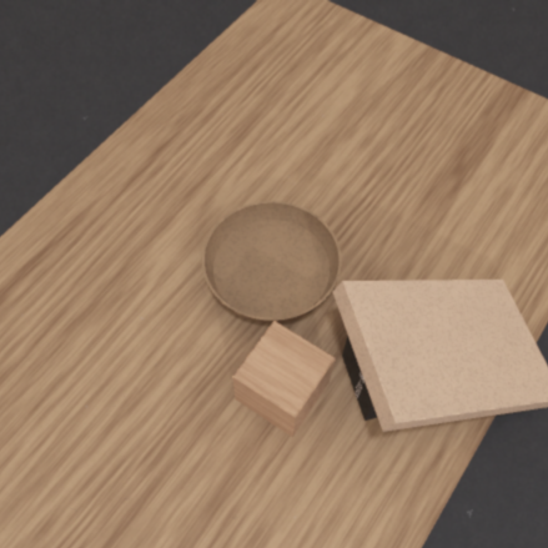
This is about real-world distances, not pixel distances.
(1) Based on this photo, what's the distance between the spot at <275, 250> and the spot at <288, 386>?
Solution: Approximately 116 millimeters.
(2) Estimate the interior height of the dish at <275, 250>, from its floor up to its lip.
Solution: Approximately 13 millimeters.
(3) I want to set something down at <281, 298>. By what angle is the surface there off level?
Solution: Approximately 0 deg.
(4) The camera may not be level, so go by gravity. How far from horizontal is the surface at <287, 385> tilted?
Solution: Approximately 0 deg.
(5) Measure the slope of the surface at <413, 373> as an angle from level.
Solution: Approximately 24 deg.
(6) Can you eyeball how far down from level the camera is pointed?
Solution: Approximately 60 deg.
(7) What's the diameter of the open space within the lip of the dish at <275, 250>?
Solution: Approximately 87 millimeters.
